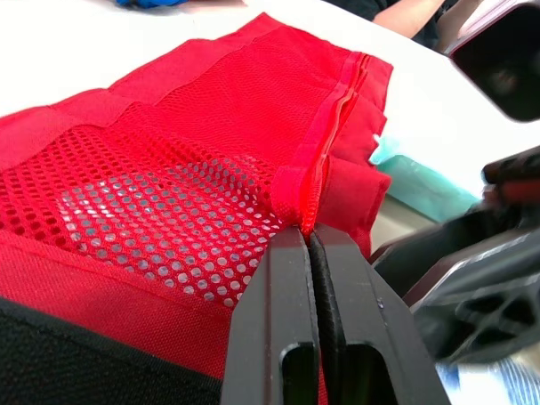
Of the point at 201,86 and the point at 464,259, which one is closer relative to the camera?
the point at 464,259

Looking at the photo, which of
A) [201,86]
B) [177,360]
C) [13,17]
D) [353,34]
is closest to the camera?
[177,360]

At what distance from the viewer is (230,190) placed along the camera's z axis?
12.8 centimetres

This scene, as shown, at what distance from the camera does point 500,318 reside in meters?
0.09

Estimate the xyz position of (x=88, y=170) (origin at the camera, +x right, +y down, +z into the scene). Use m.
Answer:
(-0.065, -0.011, 0.124)

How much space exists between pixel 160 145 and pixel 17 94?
0.10 meters

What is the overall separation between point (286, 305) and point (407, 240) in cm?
7.7

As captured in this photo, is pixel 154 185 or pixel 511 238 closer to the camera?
pixel 511 238

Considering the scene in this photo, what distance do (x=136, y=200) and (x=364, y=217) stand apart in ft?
0.32

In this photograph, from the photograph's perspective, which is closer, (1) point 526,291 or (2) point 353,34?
(1) point 526,291

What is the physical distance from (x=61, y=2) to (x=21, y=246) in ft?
0.97

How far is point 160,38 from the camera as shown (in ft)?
0.95

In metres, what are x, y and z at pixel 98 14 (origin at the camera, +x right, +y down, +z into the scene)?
(-0.146, -0.160, 0.295)

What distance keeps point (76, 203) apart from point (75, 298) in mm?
35

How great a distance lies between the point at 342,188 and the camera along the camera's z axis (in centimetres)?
15.8

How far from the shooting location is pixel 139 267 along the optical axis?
0.308 feet

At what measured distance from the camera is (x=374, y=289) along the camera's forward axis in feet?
0.21

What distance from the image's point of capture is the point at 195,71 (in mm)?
211

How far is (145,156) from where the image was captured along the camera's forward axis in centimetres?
13.7

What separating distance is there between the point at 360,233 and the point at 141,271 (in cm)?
9.6

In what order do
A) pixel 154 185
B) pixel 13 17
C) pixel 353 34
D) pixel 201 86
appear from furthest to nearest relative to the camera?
pixel 353 34 → pixel 13 17 → pixel 201 86 → pixel 154 185

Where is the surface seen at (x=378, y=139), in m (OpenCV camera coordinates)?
(0.067, -0.039, 0.216)

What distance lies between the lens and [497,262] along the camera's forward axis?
0.280ft
